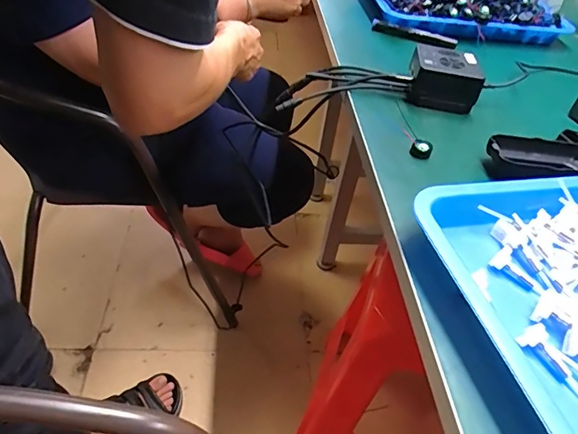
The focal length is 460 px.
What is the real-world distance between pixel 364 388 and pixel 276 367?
41.1 cm

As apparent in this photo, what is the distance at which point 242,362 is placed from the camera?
1108 mm

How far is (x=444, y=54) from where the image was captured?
0.56 metres

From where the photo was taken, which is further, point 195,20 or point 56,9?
point 56,9

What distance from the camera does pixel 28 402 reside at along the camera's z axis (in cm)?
35.3

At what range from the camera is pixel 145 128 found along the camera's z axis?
1.263 feet

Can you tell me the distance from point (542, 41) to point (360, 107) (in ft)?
1.38

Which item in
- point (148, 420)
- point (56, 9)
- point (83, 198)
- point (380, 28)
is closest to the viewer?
point (148, 420)

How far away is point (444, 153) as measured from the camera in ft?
1.62

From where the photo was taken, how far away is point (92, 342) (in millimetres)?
1134

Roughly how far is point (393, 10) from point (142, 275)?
985 mm

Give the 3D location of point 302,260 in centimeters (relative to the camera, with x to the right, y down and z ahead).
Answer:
(3.9, 13.0, 137.7)

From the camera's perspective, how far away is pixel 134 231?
141.0cm

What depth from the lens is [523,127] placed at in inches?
22.52

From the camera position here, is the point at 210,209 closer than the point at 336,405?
No

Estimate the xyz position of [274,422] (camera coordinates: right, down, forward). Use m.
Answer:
(-0.031, 0.456, 1.018)

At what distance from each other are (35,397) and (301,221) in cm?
119.6

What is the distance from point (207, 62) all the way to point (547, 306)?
1.027 feet

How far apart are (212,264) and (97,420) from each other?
2.753ft

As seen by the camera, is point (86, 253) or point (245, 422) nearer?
point (245, 422)

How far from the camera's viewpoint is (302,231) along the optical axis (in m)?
1.50

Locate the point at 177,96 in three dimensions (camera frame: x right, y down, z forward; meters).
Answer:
(-0.086, -0.093, 0.354)

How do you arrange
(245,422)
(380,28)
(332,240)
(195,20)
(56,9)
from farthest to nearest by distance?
1. (332,240)
2. (245,422)
3. (380,28)
4. (56,9)
5. (195,20)
